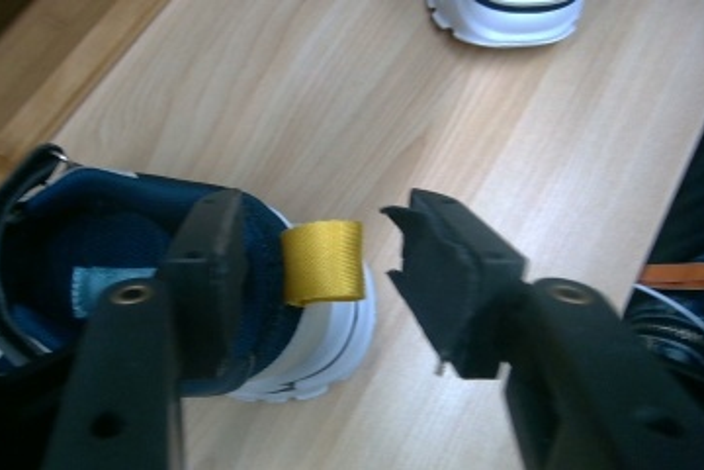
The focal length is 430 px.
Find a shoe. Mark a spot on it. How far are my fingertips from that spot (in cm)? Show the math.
Where the fingertips would meet: pixel (314, 216), depth: about 10.8 cm
Shoe: pixel (491, 24), depth: about 22.1 cm
Forward = object depth - fingertip depth = 22.1 - 10.8 = 11.3 cm
Right of the fingertips: about 9.8 cm
Down from the fingertips: about -10.6 cm
Total distance = sqrt(forward^2 + right^2 + down^2) = sqrt(11.3^2 + 9.8^2 + (-10.6)^2) = 18.3 cm
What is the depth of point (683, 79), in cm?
22.9
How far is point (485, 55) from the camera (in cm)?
24.3
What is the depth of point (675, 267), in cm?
24.2
